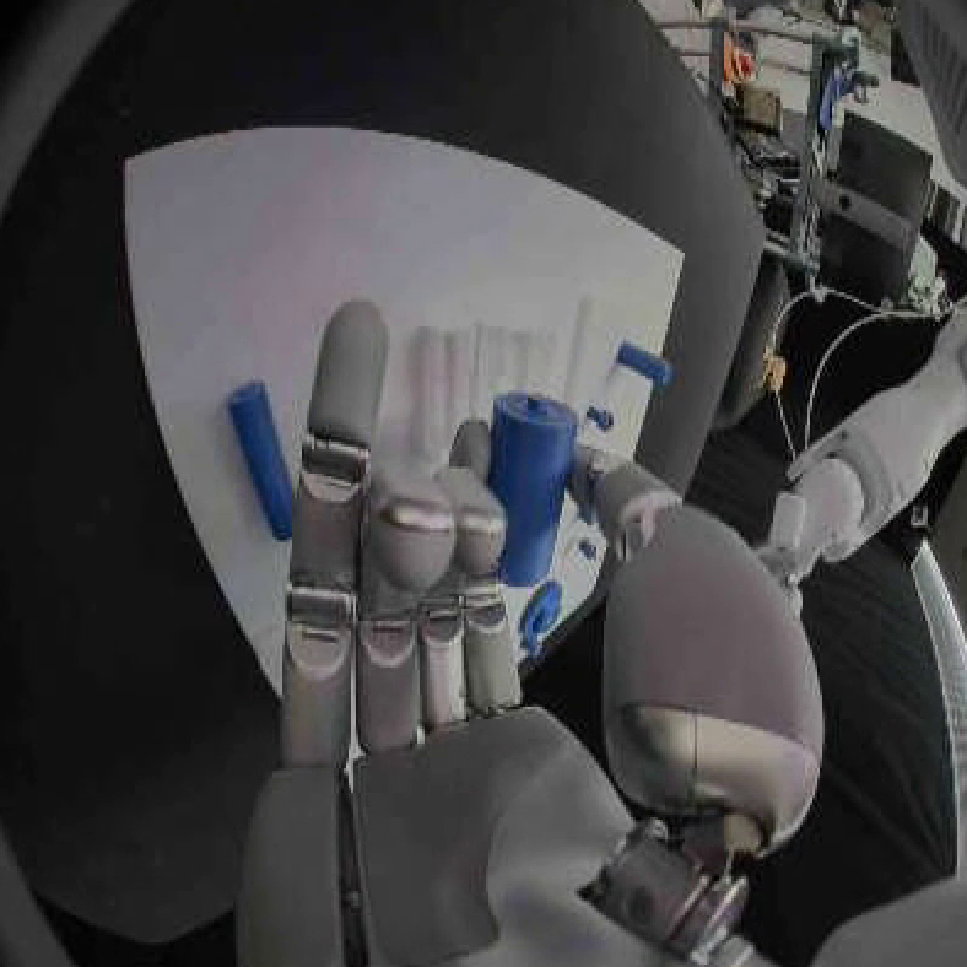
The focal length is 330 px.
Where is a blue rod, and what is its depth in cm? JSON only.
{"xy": [263, 457], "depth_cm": 9.4}
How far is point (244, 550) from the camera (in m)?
0.112
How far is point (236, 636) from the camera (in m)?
0.124
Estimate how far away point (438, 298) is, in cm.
12.9
